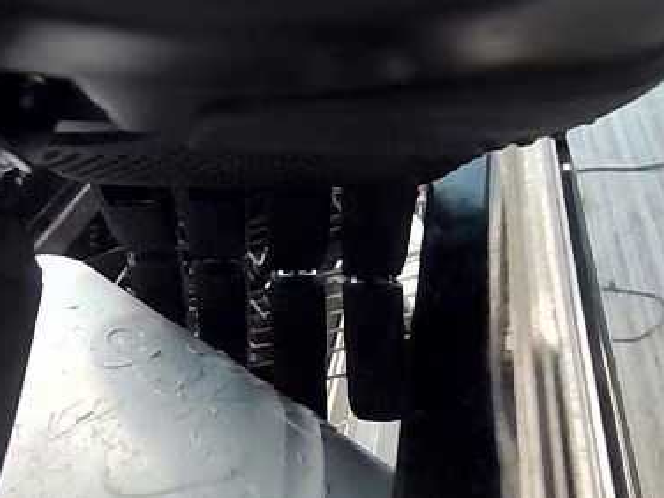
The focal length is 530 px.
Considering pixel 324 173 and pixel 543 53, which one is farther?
pixel 324 173

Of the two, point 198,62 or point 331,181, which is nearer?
point 198,62

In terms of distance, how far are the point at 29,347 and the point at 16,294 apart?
0.035ft

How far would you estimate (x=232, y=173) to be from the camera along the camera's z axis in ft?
0.27

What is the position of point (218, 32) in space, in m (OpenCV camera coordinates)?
(-0.011, -0.021, 0.050)

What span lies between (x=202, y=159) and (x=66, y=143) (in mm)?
19

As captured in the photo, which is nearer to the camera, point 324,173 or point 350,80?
point 350,80

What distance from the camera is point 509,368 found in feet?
0.29

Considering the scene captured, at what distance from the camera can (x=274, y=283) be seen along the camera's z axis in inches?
4.68

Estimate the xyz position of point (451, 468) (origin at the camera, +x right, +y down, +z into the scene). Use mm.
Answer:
(17, 32, 79)

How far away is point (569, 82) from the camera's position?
6.1 cm

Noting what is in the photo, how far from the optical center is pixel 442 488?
0.08 metres

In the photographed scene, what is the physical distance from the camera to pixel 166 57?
52 mm

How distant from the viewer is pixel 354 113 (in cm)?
6.4

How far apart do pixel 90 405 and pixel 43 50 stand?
0.07m

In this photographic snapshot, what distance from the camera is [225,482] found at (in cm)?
9.4

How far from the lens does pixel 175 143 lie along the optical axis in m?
0.07

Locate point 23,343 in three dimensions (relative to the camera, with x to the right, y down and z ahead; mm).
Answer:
(-42, 13, 68)

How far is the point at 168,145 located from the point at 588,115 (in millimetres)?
54

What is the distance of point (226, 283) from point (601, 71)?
8.8cm
